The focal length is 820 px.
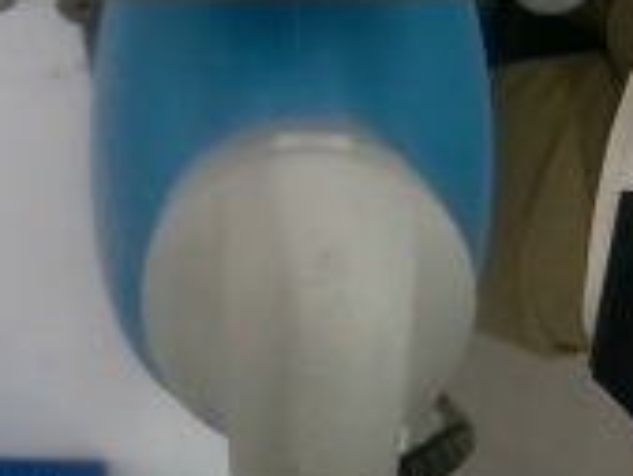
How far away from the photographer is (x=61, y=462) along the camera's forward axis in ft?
1.23

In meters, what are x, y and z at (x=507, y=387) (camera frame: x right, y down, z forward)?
(0.242, 0.194, 1.154)

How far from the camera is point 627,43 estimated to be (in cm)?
47.0

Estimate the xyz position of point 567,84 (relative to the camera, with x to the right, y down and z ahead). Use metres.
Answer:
(0.145, -0.092, 0.509)

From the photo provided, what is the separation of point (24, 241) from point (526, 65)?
0.34 m

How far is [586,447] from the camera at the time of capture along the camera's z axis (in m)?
1.20

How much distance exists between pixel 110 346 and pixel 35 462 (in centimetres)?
6.9

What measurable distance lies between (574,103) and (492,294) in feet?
0.40

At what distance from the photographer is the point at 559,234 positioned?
0.48 meters

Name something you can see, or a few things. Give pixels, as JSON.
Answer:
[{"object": "white cap", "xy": [309, 301]}]

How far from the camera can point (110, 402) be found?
0.37 meters

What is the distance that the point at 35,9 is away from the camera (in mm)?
312

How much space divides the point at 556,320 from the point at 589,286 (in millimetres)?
37

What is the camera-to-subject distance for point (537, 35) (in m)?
0.53

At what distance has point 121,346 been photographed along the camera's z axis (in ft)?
1.20
